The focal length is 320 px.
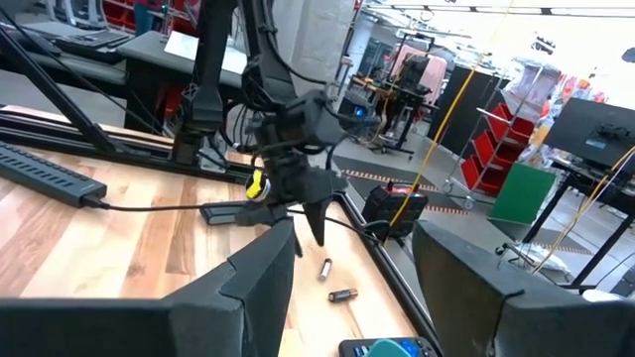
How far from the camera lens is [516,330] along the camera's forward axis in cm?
5.4

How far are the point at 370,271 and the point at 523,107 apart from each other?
3987 millimetres

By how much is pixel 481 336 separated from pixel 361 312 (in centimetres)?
44.6

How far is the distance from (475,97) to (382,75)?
1.51 metres

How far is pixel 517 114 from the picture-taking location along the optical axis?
3.74 m

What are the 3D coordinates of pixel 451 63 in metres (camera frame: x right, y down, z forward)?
(2.050, -1.851, 5.056)

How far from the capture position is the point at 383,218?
7.677 ft

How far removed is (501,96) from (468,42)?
1.21m

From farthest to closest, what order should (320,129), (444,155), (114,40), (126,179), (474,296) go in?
(444,155) → (114,40) → (126,179) → (320,129) → (474,296)

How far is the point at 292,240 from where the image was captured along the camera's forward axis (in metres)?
0.10

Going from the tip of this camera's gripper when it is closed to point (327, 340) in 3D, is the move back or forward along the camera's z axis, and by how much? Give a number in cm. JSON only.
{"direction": "forward", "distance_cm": 30.2}

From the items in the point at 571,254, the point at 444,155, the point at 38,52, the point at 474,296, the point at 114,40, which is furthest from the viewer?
the point at 444,155

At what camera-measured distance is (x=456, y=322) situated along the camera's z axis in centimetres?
7.5

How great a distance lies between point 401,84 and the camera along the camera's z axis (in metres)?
5.04

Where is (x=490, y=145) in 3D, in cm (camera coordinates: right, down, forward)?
(212.4, -44.6, 403.2)

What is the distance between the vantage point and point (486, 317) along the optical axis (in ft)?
0.20

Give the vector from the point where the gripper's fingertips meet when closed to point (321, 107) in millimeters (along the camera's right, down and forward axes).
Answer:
(-12, -116, 321)

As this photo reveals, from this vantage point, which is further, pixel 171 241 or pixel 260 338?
pixel 171 241

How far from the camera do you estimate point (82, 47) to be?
0.92m

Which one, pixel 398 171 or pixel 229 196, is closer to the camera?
pixel 229 196

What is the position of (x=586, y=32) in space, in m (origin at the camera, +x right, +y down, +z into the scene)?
(3.110, -1.749, 3.730)

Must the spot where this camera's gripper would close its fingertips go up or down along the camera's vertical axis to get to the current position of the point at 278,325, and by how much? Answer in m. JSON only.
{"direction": "down", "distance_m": 0.019}

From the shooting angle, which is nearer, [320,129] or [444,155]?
[320,129]

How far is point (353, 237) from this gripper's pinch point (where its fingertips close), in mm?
575

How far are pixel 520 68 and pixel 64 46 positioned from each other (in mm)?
4454

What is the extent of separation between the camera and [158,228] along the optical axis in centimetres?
49.2

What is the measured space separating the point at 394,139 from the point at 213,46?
5166 mm
